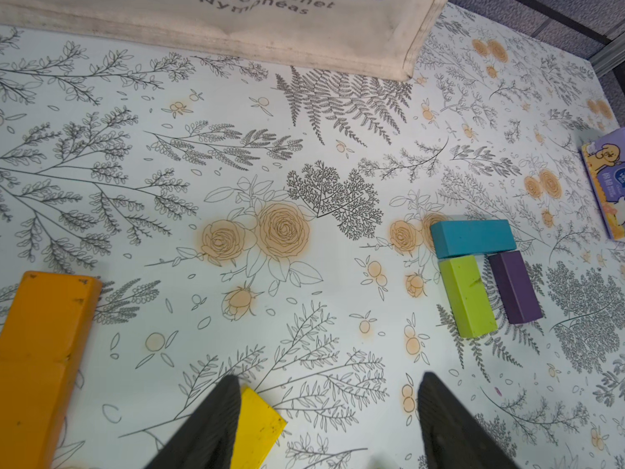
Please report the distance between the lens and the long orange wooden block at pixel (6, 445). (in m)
0.117 meters
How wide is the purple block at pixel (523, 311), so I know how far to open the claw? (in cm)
3.1 centimeters
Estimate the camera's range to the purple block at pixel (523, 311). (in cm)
25.0 centimeters
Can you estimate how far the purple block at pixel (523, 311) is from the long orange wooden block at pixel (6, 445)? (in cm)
33.5 centimeters
